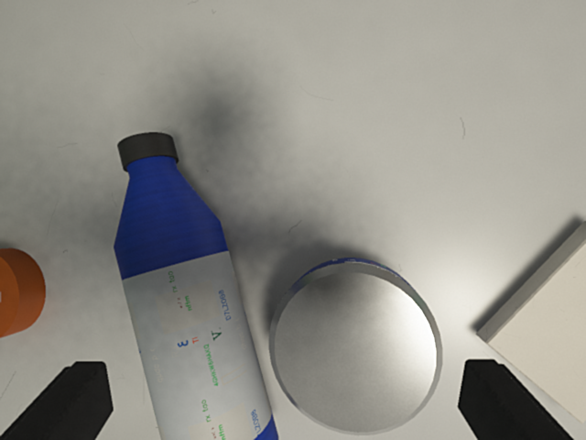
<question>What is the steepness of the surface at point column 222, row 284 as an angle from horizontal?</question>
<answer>71 deg</answer>
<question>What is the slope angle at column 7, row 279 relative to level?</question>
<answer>0 deg</answer>
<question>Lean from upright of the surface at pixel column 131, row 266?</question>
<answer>74 deg</answer>
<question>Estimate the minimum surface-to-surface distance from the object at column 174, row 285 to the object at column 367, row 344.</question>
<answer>0.4 inches</answer>
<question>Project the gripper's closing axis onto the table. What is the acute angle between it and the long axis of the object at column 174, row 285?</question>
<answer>74 deg</answer>
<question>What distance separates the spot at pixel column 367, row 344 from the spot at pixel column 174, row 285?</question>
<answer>3.8 inches</answer>
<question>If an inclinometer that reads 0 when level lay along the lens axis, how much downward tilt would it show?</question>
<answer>79 deg</answer>
